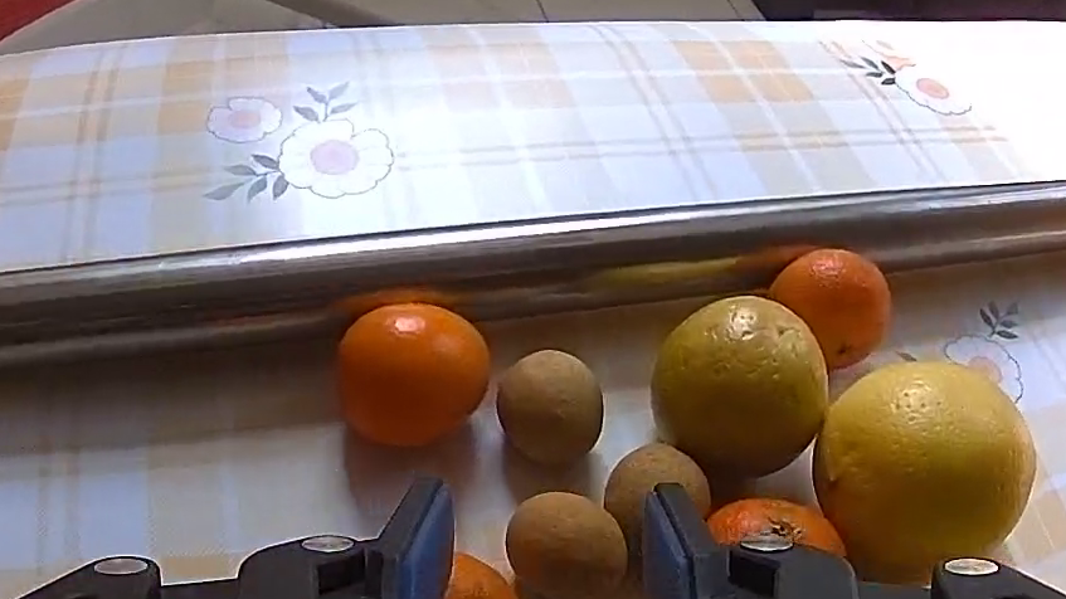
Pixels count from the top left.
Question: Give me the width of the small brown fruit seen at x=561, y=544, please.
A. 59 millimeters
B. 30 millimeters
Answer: B. 30 millimeters

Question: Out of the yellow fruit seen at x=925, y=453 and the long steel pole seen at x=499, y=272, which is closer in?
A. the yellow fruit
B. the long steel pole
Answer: A. the yellow fruit

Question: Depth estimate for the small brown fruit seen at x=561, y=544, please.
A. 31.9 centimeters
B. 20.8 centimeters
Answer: B. 20.8 centimeters

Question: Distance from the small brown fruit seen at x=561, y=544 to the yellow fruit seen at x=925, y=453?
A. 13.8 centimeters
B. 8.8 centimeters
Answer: B. 8.8 centimeters

